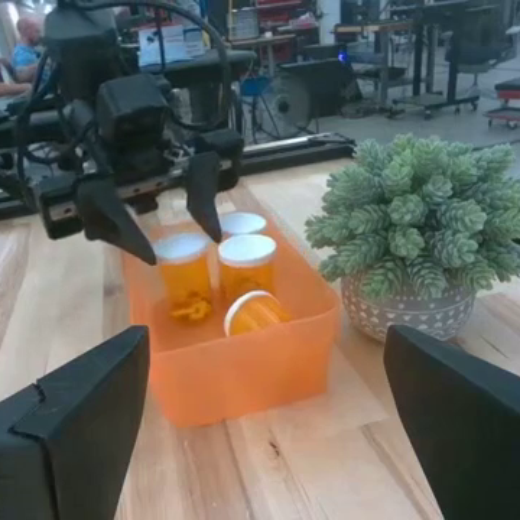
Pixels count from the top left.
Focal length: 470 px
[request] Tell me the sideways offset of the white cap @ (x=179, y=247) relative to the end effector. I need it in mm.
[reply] 46 millimeters left
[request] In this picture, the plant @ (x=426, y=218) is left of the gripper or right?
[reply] right
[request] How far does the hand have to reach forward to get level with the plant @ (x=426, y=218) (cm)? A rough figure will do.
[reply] around 19 centimeters
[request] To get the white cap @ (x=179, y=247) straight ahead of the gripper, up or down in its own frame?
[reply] down
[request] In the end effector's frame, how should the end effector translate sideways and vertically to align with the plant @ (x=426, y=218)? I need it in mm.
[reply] 116 millimeters right and 21 millimeters down
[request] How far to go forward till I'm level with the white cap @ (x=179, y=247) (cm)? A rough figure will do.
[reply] around 26 centimeters
